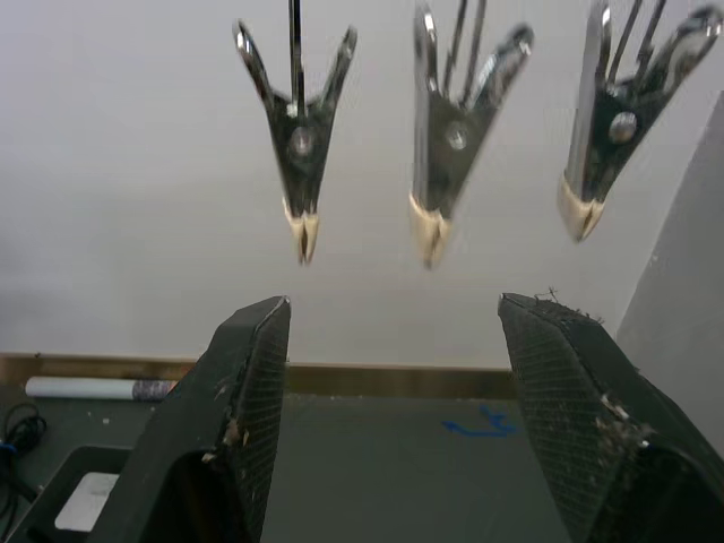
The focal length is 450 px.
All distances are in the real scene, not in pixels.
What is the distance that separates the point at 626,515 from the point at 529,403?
0.03 meters

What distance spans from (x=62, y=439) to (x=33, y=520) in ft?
0.58

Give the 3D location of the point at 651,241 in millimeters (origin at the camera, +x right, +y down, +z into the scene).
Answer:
(574, -53, 864)

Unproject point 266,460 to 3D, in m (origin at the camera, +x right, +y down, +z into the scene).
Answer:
(-0.016, 0.032, 0.074)

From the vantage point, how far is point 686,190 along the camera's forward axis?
29.99 inches

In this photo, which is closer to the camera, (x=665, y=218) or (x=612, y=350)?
(x=612, y=350)

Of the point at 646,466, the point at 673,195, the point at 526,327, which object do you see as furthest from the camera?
the point at 673,195

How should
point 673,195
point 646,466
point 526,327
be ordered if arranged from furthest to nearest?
point 673,195 > point 526,327 > point 646,466

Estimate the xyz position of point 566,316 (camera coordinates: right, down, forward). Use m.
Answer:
(0.039, 0.009, 0.084)

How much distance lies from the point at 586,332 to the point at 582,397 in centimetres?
1.4

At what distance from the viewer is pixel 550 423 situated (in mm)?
78

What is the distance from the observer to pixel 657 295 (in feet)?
2.77

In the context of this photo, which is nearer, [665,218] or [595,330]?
[595,330]

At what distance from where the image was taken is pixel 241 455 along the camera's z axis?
0.207 feet

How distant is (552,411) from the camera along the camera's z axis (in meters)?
0.08

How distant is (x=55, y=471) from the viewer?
0.88 metres

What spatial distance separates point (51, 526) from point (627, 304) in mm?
1225

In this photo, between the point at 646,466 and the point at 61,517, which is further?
the point at 61,517

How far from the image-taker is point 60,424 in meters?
0.98

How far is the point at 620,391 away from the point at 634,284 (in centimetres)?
100.8

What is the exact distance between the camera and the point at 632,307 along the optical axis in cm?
89.9

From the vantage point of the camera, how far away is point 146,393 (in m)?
1.01

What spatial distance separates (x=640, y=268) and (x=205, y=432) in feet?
3.38
